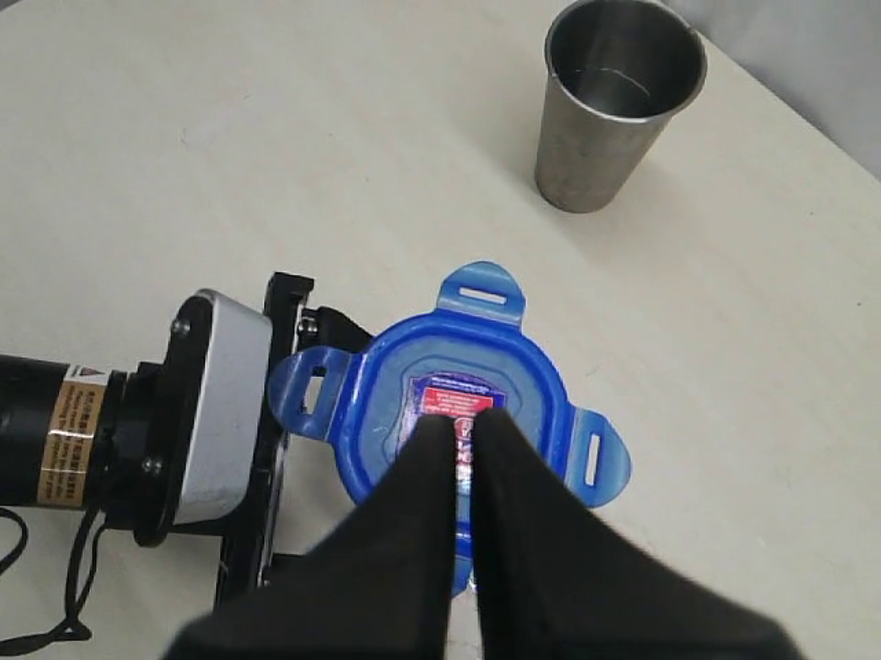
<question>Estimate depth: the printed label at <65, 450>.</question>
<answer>roughly 21.4 centimetres</answer>
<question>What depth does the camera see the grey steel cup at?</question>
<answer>roughly 41.6 centimetres</answer>
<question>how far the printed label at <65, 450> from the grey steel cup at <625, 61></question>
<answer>roughly 36.3 centimetres</answer>
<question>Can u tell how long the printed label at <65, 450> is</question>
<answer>roughly 4.5 centimetres</answer>
